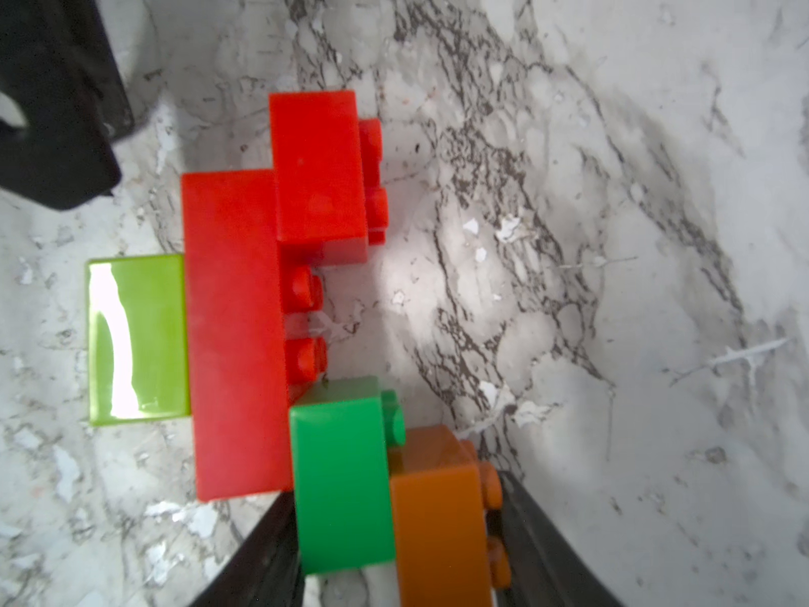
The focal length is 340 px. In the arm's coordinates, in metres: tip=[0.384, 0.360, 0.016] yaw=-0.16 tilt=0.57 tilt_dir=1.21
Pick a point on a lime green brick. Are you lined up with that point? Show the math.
Lime green brick: pixel (138, 337)
Spot straight below the gripper: (396, 495)
Offset right in the picture ≈ -0.058 m
Offset up in the picture ≈ 0.040 m
Picture right, in the arm's axes = (cos(yaw), sin(yaw)) = (cos(-0.16), sin(-0.16)) = (0.987, -0.159)
Picture up, in the arm's axes = (-sin(yaw), cos(yaw)) = (0.159, 0.987)
Move = offset right × picture right + offset up × picture up = -0.058 × (0.987, -0.159) + 0.040 × (0.159, 0.987) = (-0.051, 0.049) m
Target = tip + move = (0.384, 0.360) + (-0.051, 0.049) = (0.333, 0.409) m
Length of the move = √((-0.051)² + 0.049²) = 0.071 m
Lined up (within 0.02 m)? 0.071 ≥ 0.02, so no
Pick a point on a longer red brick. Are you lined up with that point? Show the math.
Longer red brick: pixel (235, 337)
Spot straight below the gripper: (396, 495)
Offset right in the picture ≈ -0.037 m
Offset up in the picture ≈ 0.041 m
Picture right, in the arm's axes = (cos(yaw), sin(yaw)) = (cos(-0.16), sin(-0.16)) = (0.987, -0.159)
Picture up, in the arm's axes = (-sin(yaw), cos(yaw)) = (0.159, 0.987)
Move = offset right × picture right + offset up × picture up = -0.037 × (0.987, -0.159) + 0.041 × (0.159, 0.987) = (-0.030, 0.046) m
Target = tip + move = (0.384, 0.360) + (-0.030, 0.046) = (0.354, 0.406) m
Length of the move = √((-0.030)² + 0.046²) = 0.055 m
Lined up (within 0.02 m)? 0.055 ≥ 0.02, so no
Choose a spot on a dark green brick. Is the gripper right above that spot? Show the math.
Dark green brick: pixel (343, 483)
Spot straight below the gripper: (396, 495)
Offset right in the picture ≈ -0.014 m
Offset up in the picture ≈ 0.013 m
Picture right, in the arm's axes = (cos(yaw), sin(yaw)) = (cos(-0.16), sin(-0.16)) = (0.987, -0.159)
Picture up, in the arm's axes = (-sin(yaw), cos(yaw)) = (0.159, 0.987)
Move = offset right × picture right + offset up × picture up = -0.014 × (0.987, -0.159) + 0.013 × (0.159, 0.987) = (-0.012, 0.015) m
Target = tip + move = (0.384, 0.360) + (-0.012, 0.015) = (0.372, 0.375) m
Length of the move = √((-0.012)² + 0.015²) = 0.019 m
Lined up (within 0.02 m)? 0.019 < 0.02, so yes
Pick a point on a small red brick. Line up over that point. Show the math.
Small red brick: pixel (317, 168)
Spot straight below the gripper: (396, 495)
Offset right in the picture ≈ -0.021 m
Offset up in the picture ≈ 0.076 m
Picture right, in the arm's axes = (cos(yaw), sin(yaw)) = (cos(-0.16), sin(-0.16)) = (0.987, -0.159)
Picture up, in the arm's axes = (-sin(yaw), cos(yaw)) = (0.159, 0.987)
Move = offset right × picture right + offset up × picture up = -0.021 × (0.987, -0.159) + 0.076 × (0.159, 0.987) = (-0.009, 0.078) m
Target = tip + move = (0.384, 0.360) + (-0.009, 0.078) = (0.375, 0.438) m
Length of the move = √((-0.009)² + 0.078²) = 0.079 m
Lined up to begin with (within 0.02 m)? 0.079 ≥ 0.02, so no
